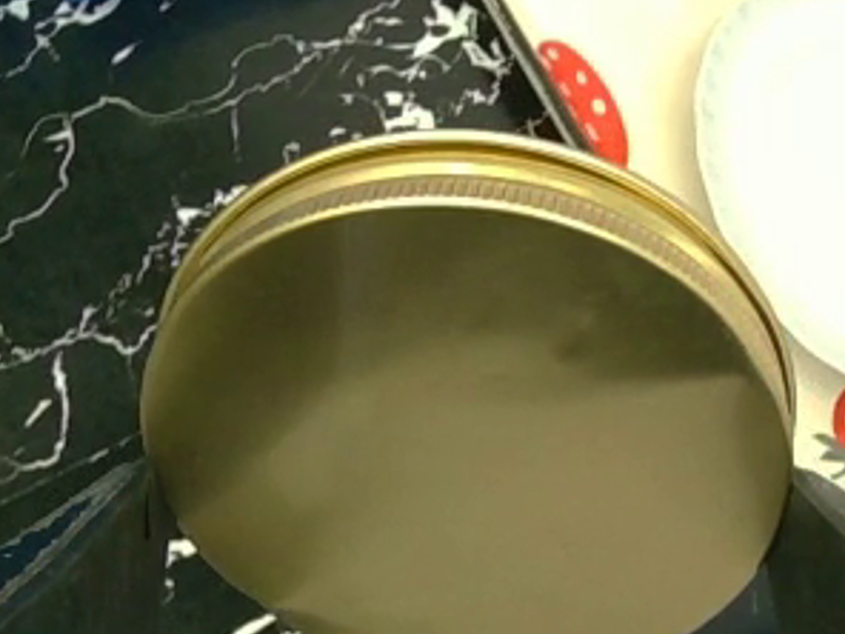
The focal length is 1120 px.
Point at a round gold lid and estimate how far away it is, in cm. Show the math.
Pixel: (469, 404)
Edges: (141, 406), (789, 406)
Size in pixels = 789 - 141 = 648 px
Actual size ≈ 7.7 cm
Depth = focal length * actual size / size in pixels = 1120 * 7.7 / 648 = 13.3 cm
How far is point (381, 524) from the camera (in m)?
0.143
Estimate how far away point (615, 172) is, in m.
0.127
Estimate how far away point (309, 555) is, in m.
0.147
